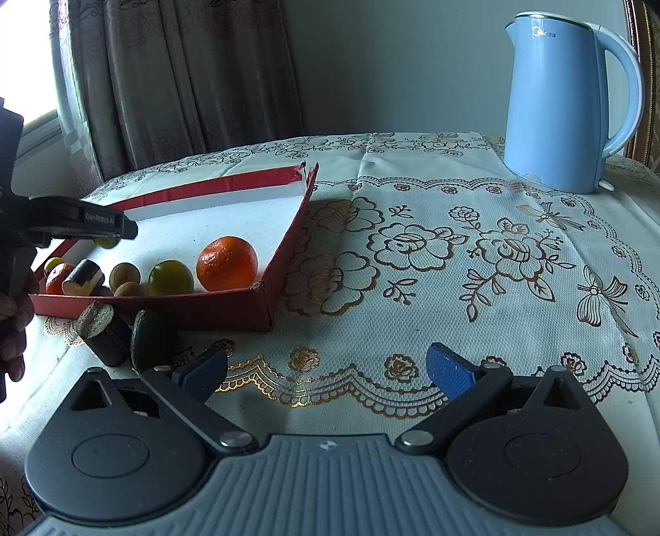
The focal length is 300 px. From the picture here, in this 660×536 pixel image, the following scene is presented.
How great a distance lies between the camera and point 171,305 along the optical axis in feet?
0.571

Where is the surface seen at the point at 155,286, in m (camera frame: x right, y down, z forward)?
(-0.124, 0.008, 0.198)

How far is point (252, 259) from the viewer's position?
8.12 inches

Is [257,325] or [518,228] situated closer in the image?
[257,325]

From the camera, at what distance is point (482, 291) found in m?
0.190

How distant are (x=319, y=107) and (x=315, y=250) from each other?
1136mm

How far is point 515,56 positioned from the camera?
0.280 m

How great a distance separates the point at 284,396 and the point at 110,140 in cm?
89.2

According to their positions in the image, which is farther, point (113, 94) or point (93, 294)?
point (113, 94)

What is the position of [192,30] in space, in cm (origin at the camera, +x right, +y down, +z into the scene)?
(-43.0, -77.7, 68.1)

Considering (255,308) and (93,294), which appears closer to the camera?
(255,308)

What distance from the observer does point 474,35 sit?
2.210 feet

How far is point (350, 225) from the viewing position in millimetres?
273

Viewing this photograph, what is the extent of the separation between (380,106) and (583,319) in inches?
42.68

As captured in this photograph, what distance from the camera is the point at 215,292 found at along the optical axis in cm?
16.7

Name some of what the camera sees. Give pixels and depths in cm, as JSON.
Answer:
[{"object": "light blue kettle", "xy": [565, 107], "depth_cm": 24.4}, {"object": "green avocado", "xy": [149, 344], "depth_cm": 16.0}, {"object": "green tomato", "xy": [170, 277], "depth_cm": 20.1}, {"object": "embroidered tablecloth", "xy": [474, 256], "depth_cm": 21.7}]

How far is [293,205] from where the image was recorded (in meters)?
0.311

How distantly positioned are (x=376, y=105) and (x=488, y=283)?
1.044 metres
